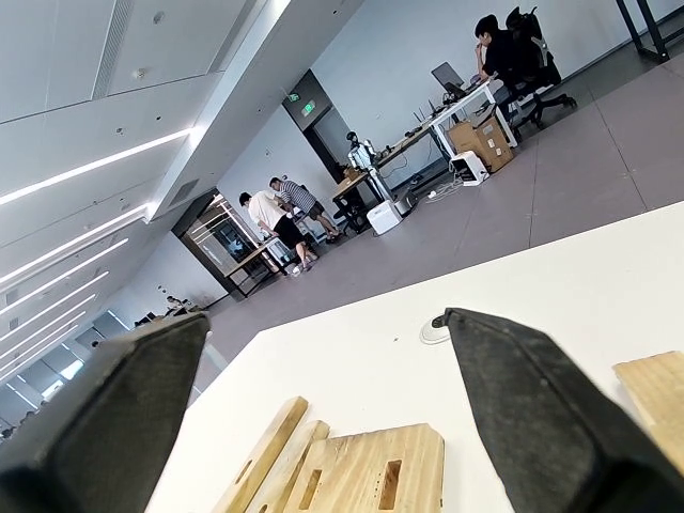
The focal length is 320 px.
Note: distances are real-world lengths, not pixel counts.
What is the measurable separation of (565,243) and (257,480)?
438mm

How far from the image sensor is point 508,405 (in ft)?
0.231

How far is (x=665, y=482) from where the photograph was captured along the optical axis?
43 mm

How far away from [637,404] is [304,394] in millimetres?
389

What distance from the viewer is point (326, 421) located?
0.401m

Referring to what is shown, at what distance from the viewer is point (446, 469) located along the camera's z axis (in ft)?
0.792

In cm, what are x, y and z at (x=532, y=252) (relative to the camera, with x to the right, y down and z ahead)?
(23.8, -3.9, 39.4)

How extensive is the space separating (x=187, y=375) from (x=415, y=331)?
1.251 feet

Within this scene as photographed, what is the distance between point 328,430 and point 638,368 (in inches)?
11.29

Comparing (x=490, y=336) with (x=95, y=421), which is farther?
(x=490, y=336)

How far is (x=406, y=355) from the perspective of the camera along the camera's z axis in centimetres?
40.5

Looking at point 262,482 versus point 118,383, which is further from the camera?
point 262,482

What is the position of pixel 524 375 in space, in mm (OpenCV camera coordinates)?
(37, 18, 64)

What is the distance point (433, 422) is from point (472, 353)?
0.229 metres

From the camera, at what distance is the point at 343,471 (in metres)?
0.269

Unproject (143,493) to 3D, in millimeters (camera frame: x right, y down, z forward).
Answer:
(-39, 42, 65)

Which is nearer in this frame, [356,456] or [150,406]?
[150,406]

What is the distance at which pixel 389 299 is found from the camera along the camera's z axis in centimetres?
55.6

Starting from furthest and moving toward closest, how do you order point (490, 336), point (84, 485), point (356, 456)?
1. point (356, 456)
2. point (490, 336)
3. point (84, 485)

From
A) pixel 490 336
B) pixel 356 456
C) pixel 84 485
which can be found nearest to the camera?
pixel 84 485

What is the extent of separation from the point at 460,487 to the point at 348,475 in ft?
0.280

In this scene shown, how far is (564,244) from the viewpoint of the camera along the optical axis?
14.62 inches

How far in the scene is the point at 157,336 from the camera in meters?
0.073
